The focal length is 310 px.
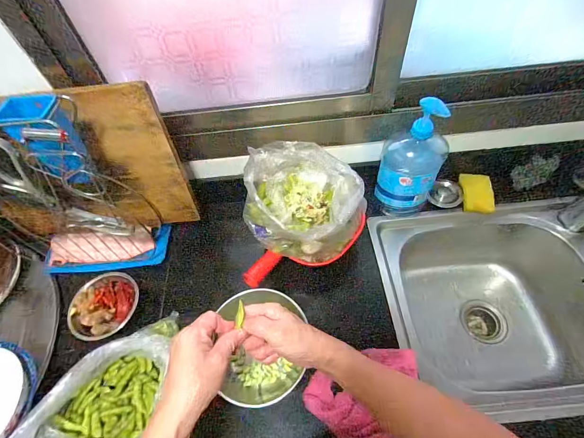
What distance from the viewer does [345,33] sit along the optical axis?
19.66 inches

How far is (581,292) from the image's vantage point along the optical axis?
64.6cm

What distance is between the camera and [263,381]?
1.755 feet

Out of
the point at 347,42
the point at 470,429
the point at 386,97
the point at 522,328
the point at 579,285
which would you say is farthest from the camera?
the point at 522,328

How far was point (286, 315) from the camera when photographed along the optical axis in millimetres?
390

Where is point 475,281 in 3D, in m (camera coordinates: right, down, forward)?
(0.493, 0.167, 0.824)

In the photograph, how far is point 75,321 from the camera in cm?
56.9

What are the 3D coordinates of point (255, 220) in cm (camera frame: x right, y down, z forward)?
(-6.5, 0.3, 55.4)

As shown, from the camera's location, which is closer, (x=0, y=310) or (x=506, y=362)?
(x=0, y=310)

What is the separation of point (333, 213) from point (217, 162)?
299mm

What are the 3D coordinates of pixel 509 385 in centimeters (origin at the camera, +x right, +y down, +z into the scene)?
(47.1, 36.2, 66.5)

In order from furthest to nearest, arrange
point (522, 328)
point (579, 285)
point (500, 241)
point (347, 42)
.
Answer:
1. point (500, 241)
2. point (522, 328)
3. point (579, 285)
4. point (347, 42)

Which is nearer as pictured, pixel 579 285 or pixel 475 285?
pixel 579 285

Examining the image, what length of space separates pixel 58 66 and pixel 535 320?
43.00 inches

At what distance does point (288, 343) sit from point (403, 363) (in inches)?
10.21

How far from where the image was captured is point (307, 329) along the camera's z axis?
0.39m

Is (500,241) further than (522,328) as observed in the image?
Yes

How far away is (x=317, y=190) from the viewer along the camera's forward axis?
21.57 inches

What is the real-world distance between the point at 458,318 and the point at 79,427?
82.6 centimetres

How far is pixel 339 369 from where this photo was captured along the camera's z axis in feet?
1.24

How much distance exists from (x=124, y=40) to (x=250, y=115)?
0.23m

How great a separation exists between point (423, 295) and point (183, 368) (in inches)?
26.89

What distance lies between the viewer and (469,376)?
2.283 feet
